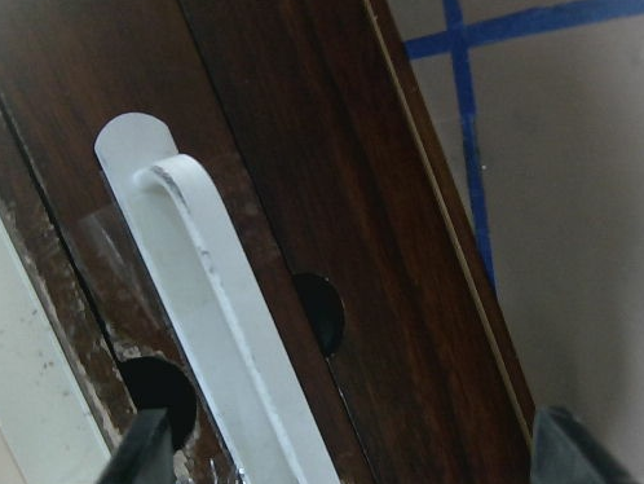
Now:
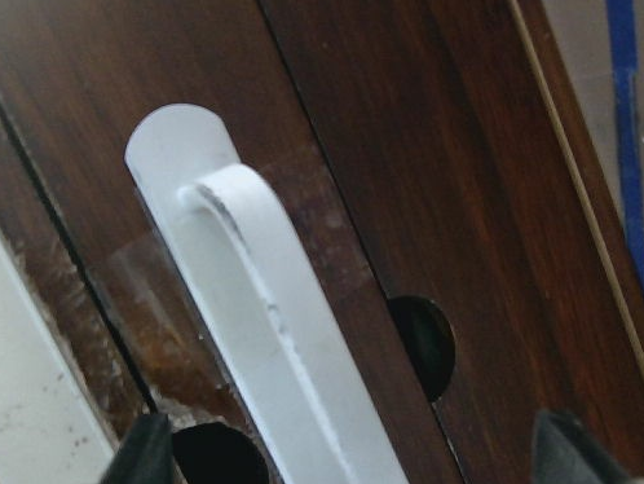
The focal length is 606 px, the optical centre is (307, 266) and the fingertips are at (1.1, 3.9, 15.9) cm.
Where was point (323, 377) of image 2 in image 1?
[246, 317]
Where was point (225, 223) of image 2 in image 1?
[172, 191]
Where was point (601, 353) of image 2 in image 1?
[460, 332]
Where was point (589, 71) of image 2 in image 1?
[444, 117]
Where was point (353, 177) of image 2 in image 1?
[267, 180]
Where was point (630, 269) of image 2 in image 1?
[481, 269]
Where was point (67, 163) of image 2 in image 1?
[50, 148]
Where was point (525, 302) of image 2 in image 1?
[399, 286]
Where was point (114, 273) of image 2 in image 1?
[82, 233]
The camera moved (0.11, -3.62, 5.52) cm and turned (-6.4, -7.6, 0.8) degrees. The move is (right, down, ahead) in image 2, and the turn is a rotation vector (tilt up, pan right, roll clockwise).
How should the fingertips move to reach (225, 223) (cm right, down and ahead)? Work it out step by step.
Same point in image 1: (172, 191)
Lens distortion: small
Corrected for the turn = (172, 191) rotated by (6.4, 7.6, -0.8) degrees = (251, 125)
Shift in y = 125 - 223 = -98 px
Pixels from centre = 125 - 266 = -141 px
Depth = (focal length × move down - pixels from centre × move ahead) / shift = (606 × (-3.62) - (-141) × 5.52) / (-98) = (-2193.72 - (-778.32)) / (-98) = -1415.4 / (-98) = 14.4 cm
Right of the camera = (x - centre x) × depth / focal length = (225 - 307) × 14.4 / 606 = -1.9 cm
Down from the camera = (y - centre y) × depth / focal length = (223 - 266) × 14.4 / 606 = -1.0 cm
Offset = (right, down, depth) - fingertips = (-1.9, -1.0, 14.4) - (1.1, 3.9, 15.9) = (-3.0, -4.9, -1.5) cm
Between the fingers? no
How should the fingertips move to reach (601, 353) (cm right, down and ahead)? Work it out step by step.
Same point in image 1: (460, 332)
Lens distortion: small
Corrected for the turn = (460, 332) rotated by (6.4, 7.6, -0.8) degrees = (548, 263)
Shift in y = 263 - 353 = -90 px
Pixels from centre = 263 - 266 = -3 px
Depth = (focal length × move down - pixels from centre × move ahead) / shift = (606 × (-3.62) - (-3) × 5.52) / (-90) = (-2193.72 - (-16.56)) / (-90) = -2177.16 / (-90) = 24.2 cm
Right of the camera = (x - centre x) × depth / focal length = (601 - 307) × 24.2 / 606 = 11.7 cm
Down from the camera = (y - centre y) × depth / focal length = (353 - 266) × 24.2 / 606 = 3.5 cm
Offset = (right, down, depth) - fingertips = (11.7, 3.5, 24.2) - (1.1, 3.9, 15.9) = (10.6, -0.4, 8.3) cm
Between the fingers? no
